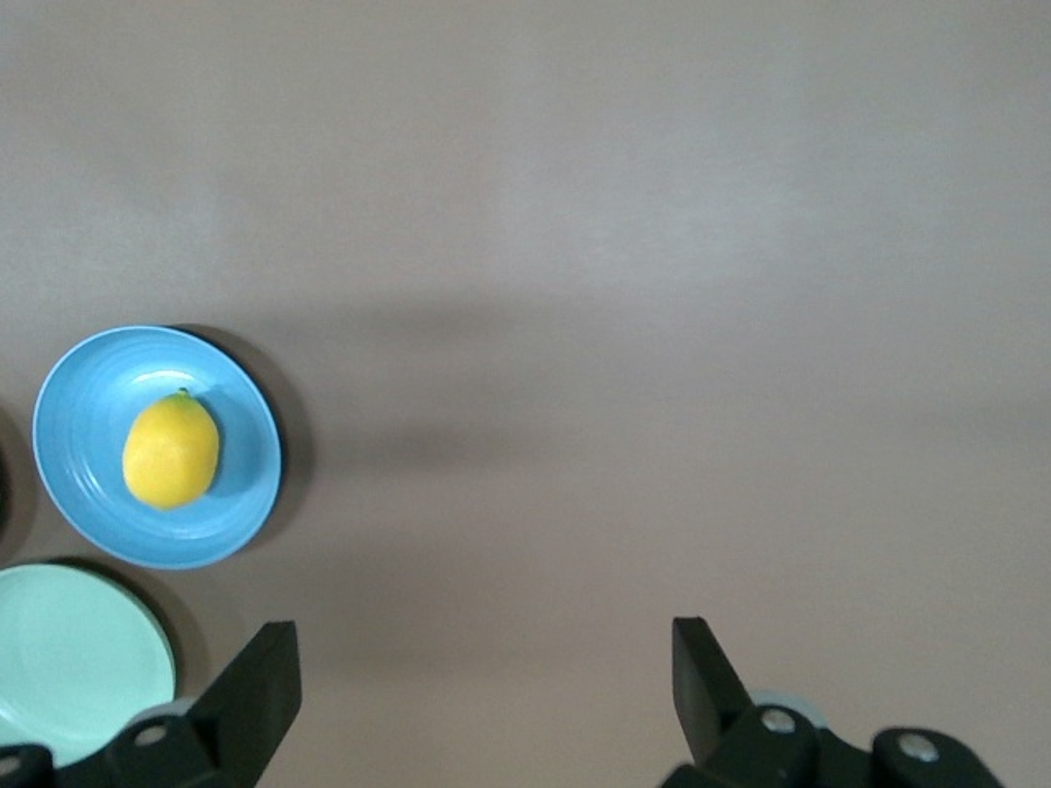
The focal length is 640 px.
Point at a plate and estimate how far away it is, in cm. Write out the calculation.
Pixel: (125, 368)
Edges: (33, 447), (279, 447)
Apparent size = 279 - 33 = 246 px
True size ≈ 20.3 cm
Distance = focal length * true size / apparent size = 640 * 20.3 / 246 = 52.8 cm
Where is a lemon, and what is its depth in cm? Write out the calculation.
Pixel: (173, 439)
Edges: (132, 493), (209, 415)
Apparent size = sqrt((209 - 132)^2 + (493 - 415)^2) = 110 px
True size ≈ 7.8 cm
Distance = focal length * true size / apparent size = 640 * 7.8 / 110 = 45.4 cm
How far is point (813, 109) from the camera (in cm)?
45.4
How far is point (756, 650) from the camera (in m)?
0.538
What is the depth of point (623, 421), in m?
0.506
